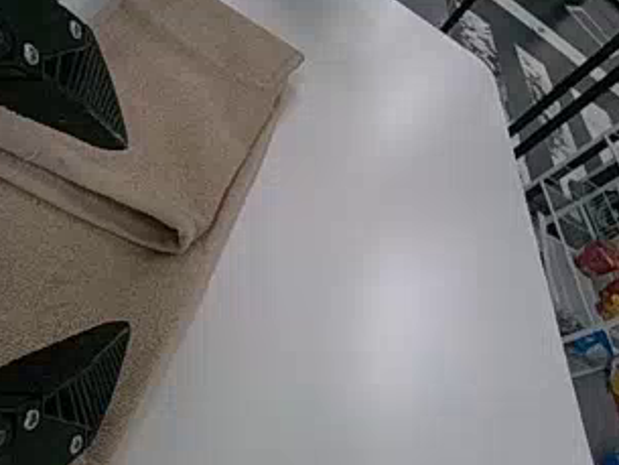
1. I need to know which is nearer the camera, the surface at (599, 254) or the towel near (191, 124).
towel near (191, 124)
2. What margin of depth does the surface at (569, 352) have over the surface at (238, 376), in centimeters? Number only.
137
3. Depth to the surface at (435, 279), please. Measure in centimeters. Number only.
44
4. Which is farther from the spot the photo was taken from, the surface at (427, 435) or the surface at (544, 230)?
surface at (544, 230)
